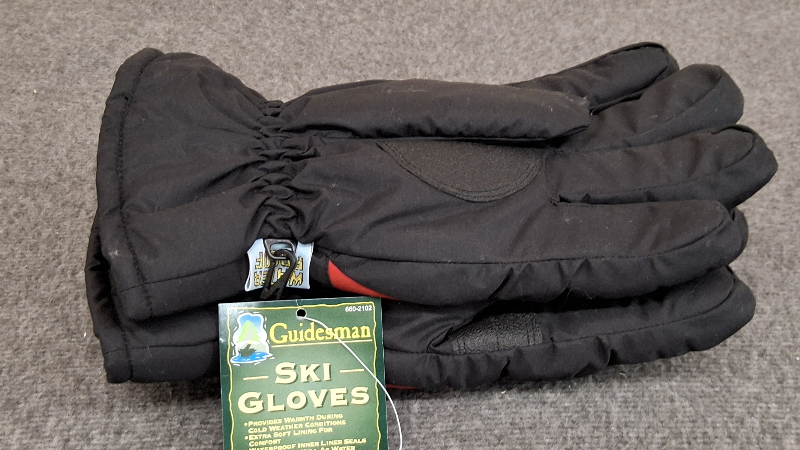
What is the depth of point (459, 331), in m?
0.290
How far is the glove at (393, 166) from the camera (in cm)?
29.4
